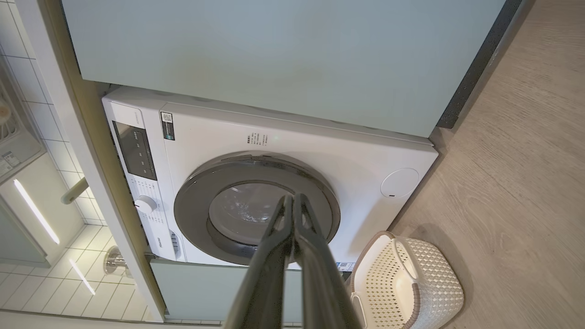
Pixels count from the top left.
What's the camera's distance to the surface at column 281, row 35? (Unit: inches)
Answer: 16.2
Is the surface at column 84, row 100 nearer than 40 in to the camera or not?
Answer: yes
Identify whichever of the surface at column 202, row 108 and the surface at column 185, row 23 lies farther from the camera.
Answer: surface at column 202, row 108
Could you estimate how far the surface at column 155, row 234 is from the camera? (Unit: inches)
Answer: 27.9
